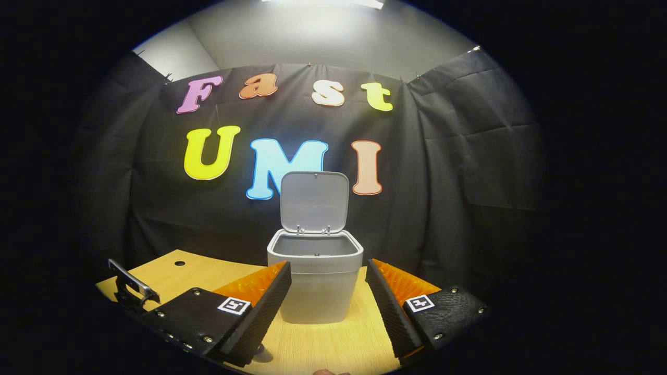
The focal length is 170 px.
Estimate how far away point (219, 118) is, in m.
0.635
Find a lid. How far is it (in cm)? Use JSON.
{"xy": [313, 190], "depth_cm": 47.7}
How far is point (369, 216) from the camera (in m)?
0.787
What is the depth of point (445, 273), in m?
0.640
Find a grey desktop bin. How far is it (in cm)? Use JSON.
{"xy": [323, 251], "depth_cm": 50.0}
